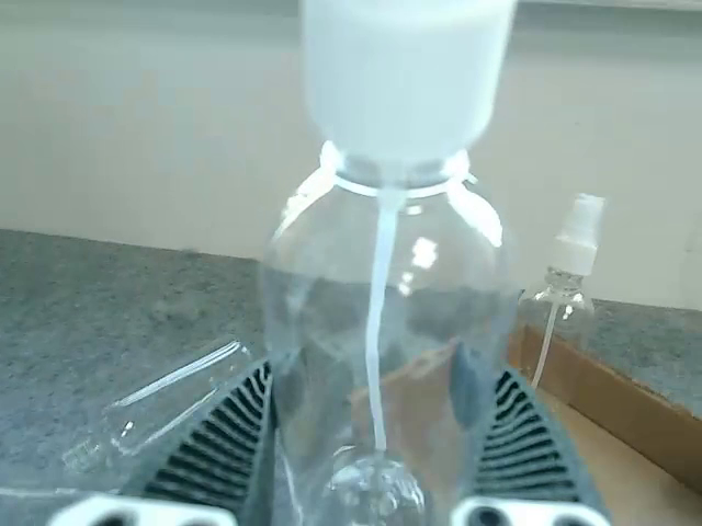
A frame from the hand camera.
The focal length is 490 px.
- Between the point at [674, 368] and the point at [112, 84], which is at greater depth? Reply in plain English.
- It would be the point at [112, 84].
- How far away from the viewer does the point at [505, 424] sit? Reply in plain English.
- I'd say 111 millimeters.
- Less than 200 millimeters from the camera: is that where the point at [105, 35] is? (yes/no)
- no
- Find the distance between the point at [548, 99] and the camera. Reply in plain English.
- It's 399 millimeters away.
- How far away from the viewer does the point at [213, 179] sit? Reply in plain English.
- It's about 485 millimeters away.
